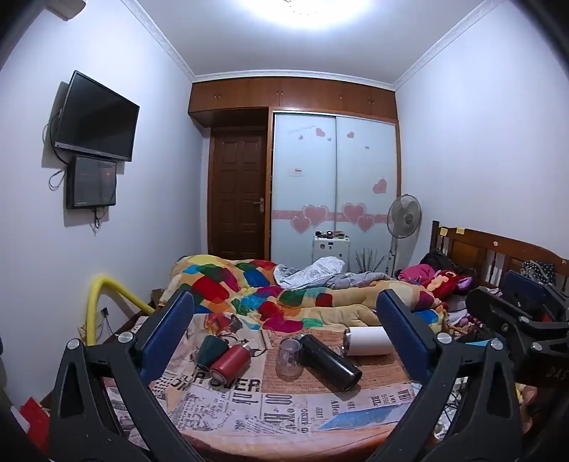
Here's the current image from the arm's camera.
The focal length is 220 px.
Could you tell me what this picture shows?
It shows a bedroom seen past black gripper arms, with several cups and bottle-like containers lying on newspaper-print fabric in front of a rumpled, colourful quilt.
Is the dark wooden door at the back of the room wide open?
No, the door is closed.
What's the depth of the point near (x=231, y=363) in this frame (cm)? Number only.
44.3
